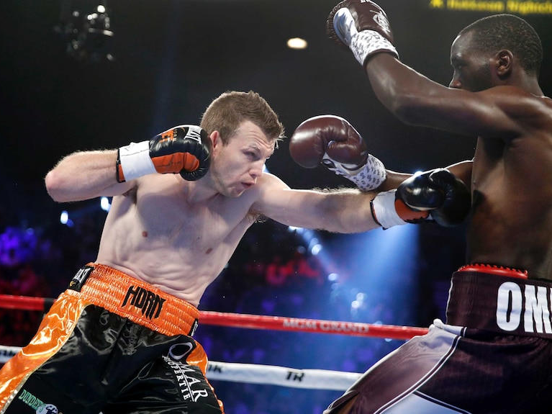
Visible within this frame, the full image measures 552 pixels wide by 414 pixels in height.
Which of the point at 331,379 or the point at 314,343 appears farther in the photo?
the point at 314,343

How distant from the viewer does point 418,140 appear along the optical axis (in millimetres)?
7579

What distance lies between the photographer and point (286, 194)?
2.12m

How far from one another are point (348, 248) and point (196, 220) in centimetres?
639

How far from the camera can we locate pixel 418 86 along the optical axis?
1531 mm

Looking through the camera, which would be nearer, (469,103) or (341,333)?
(469,103)

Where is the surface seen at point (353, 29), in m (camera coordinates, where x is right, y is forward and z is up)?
(0.23, 1.79, 0.53)

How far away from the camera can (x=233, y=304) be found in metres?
6.53

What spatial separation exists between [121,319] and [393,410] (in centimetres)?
87

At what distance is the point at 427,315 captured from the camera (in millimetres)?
6873

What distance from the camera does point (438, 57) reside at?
21.3 feet

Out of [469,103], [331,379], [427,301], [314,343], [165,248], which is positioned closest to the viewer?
[469,103]

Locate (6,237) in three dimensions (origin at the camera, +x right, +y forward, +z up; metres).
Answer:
(-3.29, 7.38, -0.37)

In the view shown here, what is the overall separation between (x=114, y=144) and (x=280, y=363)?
3.84m

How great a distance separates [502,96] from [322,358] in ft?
15.5

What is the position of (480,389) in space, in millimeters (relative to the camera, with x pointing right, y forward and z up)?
(478, 1390, -426)

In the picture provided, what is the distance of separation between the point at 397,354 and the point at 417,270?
621 centimetres

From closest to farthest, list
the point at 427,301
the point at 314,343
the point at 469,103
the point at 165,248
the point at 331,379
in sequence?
the point at 469,103 < the point at 165,248 < the point at 331,379 < the point at 314,343 < the point at 427,301

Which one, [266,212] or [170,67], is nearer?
[266,212]

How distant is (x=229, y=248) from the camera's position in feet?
6.99

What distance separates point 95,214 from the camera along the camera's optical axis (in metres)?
7.59

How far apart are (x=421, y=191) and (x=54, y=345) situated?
3.79 feet

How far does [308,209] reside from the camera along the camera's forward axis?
2096mm
